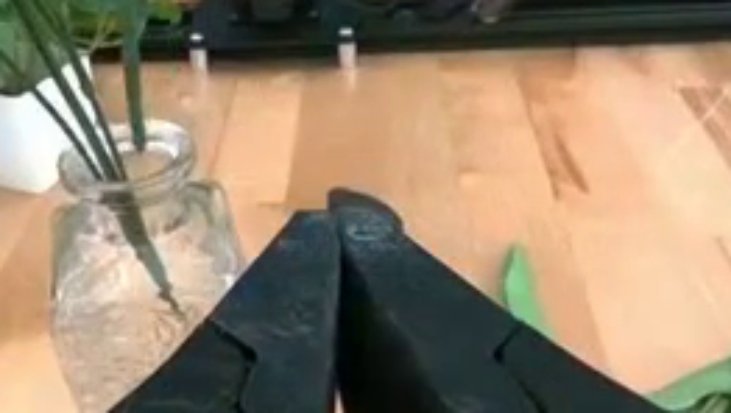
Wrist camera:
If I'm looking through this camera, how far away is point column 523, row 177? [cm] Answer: ~51.6 cm
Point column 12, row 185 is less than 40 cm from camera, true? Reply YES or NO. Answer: NO
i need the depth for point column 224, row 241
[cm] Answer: ~30.6 cm
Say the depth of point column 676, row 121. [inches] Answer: ~22.2 in
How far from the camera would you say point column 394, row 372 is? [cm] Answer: ~7.8 cm
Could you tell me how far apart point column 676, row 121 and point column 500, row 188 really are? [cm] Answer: ~12.9 cm
